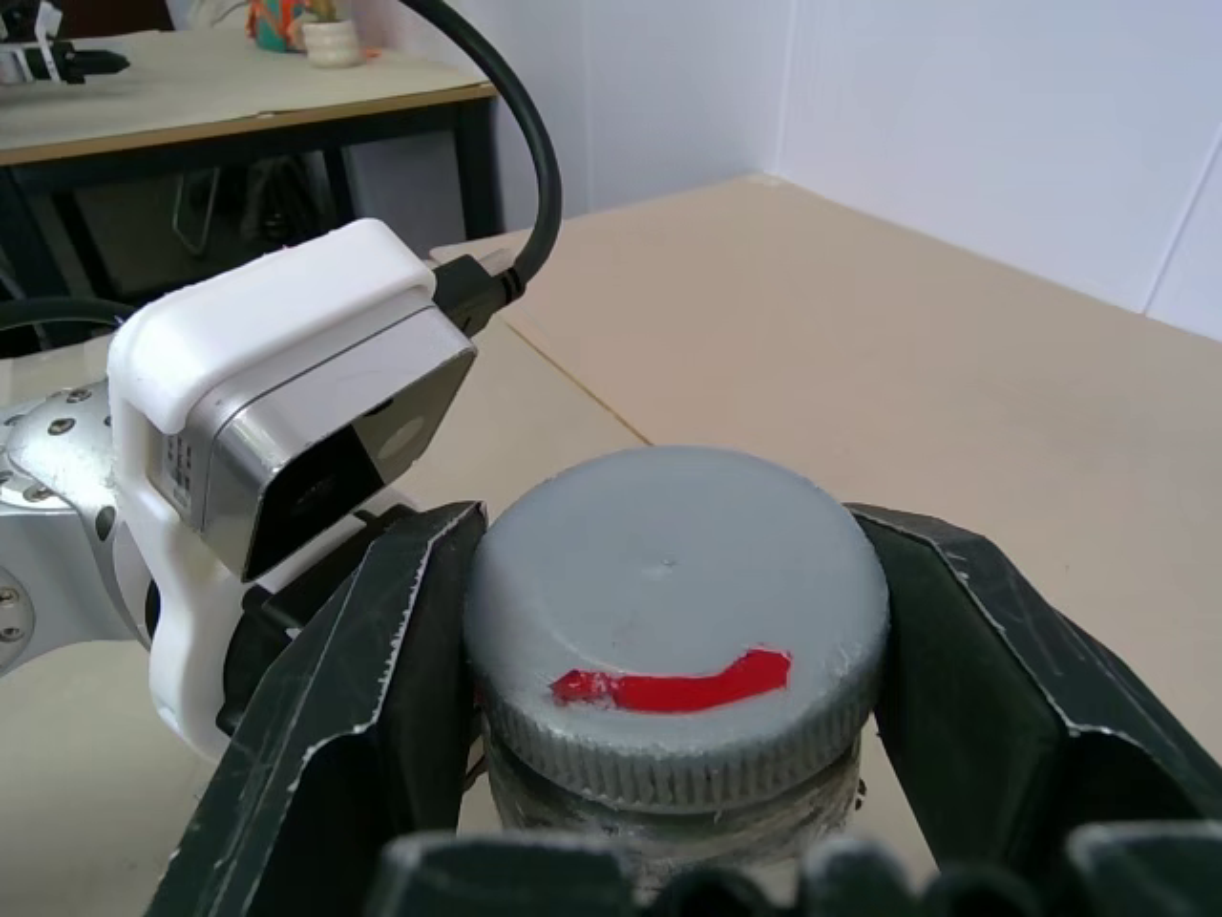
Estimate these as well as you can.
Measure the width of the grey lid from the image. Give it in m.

0.044 m

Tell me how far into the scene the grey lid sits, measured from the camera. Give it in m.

0.079 m

